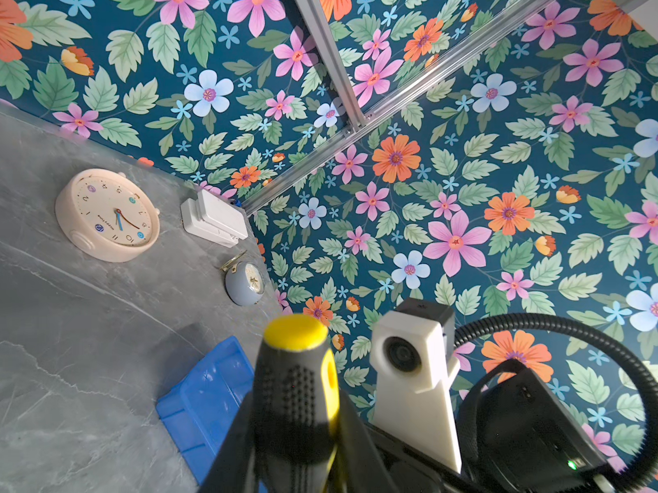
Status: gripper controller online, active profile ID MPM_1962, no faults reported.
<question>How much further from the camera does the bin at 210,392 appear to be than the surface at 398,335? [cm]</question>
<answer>24.7 centimetres more distance.</answer>
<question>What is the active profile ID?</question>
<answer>The active profile ID is MPM_1962.</answer>
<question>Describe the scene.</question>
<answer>A grey marbled surface holds a round peach clock, a small white box, a small grey-blue round item and a blue plastic container. Behind them are panels with a colourful floral pattern on dark blue, joined by metal framing. A black and yellow object and a white device with a lens and a black cable are close to the camera.</answer>
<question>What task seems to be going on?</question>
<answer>Holding a black and yellow object over the surface</answer>
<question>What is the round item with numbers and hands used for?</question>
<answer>Telling the time</answer>
